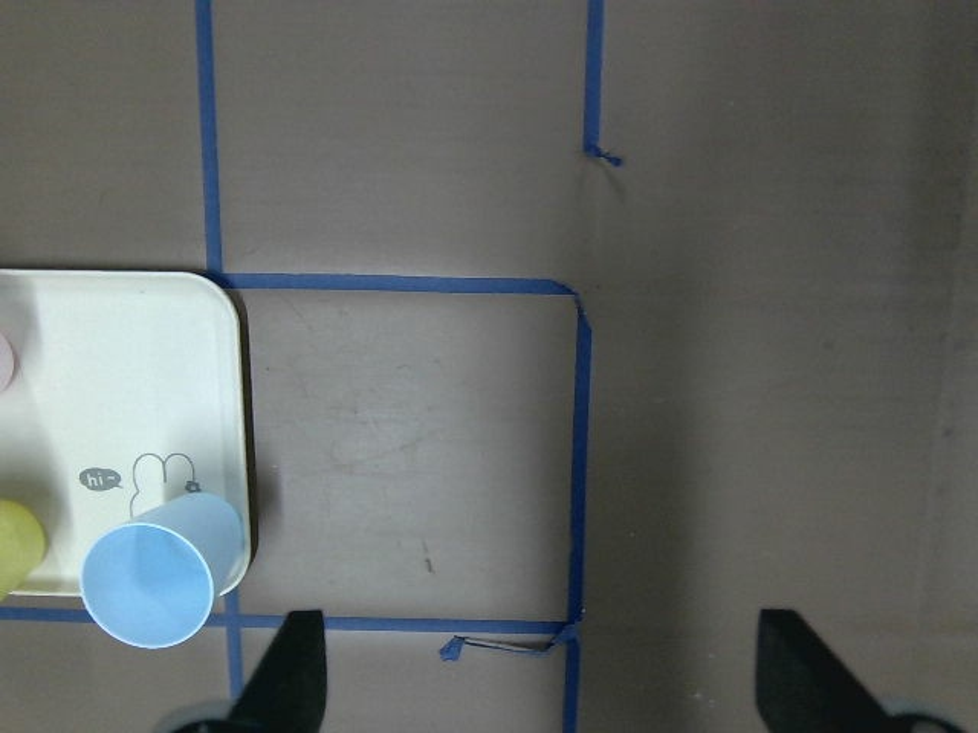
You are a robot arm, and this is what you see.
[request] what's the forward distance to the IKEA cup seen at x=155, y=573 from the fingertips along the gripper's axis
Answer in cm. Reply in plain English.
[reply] The IKEA cup seen at x=155, y=573 lies ahead of the gripper tips, along the gripper axis, by 28.8 centimeters.
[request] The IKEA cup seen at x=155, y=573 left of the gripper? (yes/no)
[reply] yes
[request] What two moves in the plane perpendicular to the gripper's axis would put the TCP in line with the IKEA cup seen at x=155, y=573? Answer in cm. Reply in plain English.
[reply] In the end effector's frame, pointing the fingers straight at the IKEA cup seen at x=155, y=573 calls for a shift of 23.4 centimeters left and 10.9 centimeters down.
